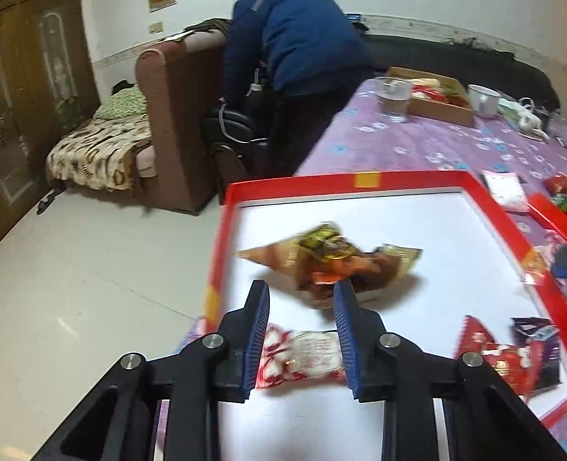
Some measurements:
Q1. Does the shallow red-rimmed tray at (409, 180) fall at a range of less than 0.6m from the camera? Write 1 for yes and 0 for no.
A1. 1

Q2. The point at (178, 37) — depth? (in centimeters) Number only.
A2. 95.7

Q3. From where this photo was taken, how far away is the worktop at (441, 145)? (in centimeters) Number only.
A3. 37.2

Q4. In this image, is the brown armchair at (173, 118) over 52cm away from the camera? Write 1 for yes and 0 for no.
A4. 1

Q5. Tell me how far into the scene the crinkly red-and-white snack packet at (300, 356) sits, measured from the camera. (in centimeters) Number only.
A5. 14.2

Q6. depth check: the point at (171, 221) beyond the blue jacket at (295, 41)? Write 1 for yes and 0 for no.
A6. 1

